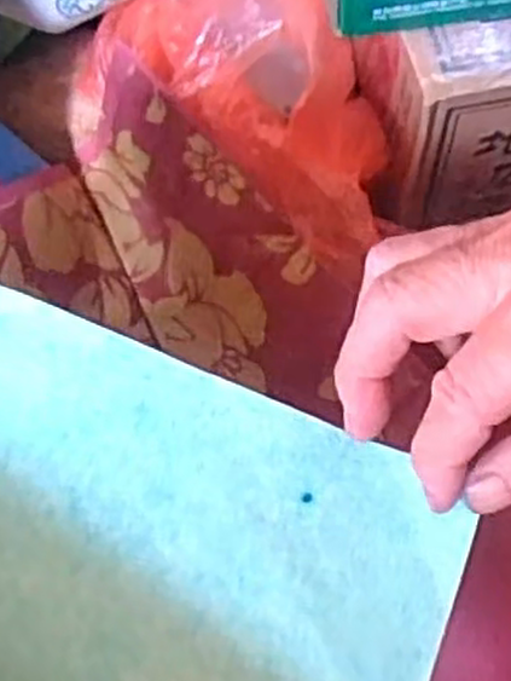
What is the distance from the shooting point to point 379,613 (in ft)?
0.862

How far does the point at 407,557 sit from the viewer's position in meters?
0.267

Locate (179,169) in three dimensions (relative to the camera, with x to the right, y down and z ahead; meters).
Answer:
(-0.047, -0.108, 0.586)

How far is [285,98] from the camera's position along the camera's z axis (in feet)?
1.896

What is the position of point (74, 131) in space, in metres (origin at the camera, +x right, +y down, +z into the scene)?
(-0.124, -0.145, 0.647)

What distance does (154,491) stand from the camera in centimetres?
27.0

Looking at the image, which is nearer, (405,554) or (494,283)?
(494,283)

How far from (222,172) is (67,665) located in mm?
357

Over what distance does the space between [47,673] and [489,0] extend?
0.355 meters

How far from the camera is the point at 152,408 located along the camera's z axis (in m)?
0.278

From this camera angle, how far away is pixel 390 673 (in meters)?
0.257

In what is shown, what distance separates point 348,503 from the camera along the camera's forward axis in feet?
0.891

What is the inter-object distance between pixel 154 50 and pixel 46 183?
0.113 metres

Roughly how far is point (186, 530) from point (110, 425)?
1.45 inches

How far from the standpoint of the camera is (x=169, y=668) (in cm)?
25.5

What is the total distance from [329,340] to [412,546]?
0.993 ft

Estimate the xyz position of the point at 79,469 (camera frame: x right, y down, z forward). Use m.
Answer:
(-0.048, 0.035, 0.270)

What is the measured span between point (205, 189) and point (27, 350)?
0.315 m

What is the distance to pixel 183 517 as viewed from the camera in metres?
0.268
